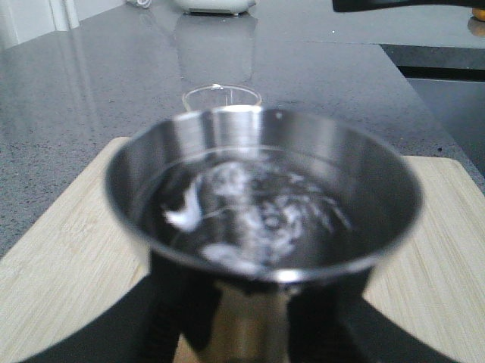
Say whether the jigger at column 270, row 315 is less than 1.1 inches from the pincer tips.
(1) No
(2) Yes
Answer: 1
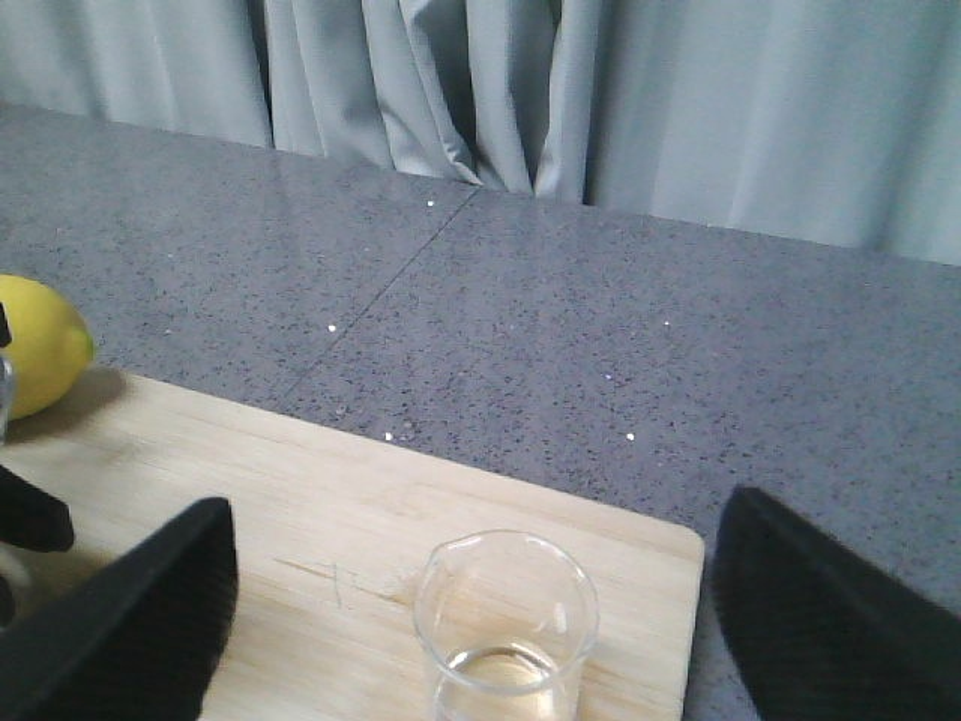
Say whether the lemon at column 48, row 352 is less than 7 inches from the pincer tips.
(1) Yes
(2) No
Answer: 2
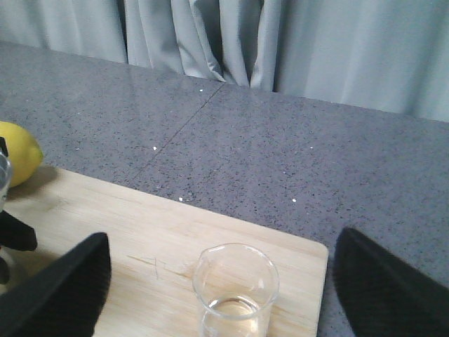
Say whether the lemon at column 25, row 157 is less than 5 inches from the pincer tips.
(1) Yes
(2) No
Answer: 2
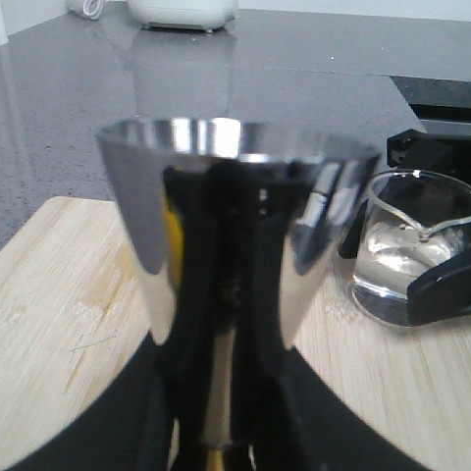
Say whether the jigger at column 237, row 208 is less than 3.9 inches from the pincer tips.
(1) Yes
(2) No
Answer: 1
